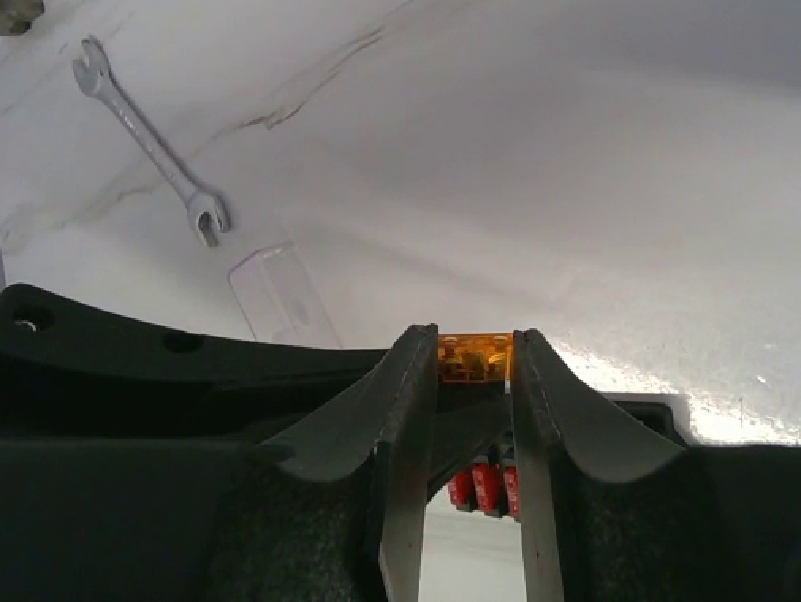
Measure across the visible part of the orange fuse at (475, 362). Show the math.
Actual size ≈ 1.1 cm
Edge pixels: (475, 335), (475, 384)
Apparent size = 384 - 335 = 49 px
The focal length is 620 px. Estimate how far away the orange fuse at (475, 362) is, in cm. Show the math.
Depth = focal length × actual size / apparent size = 620 × 1.1 / 49 = 13.9 cm
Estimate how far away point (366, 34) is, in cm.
27.6
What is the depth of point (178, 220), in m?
0.398
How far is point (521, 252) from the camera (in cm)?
26.0
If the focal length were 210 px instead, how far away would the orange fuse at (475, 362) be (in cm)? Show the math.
Depth = focal length × actual size / apparent size = 210 × 1.1 / 49 = 4.7 cm
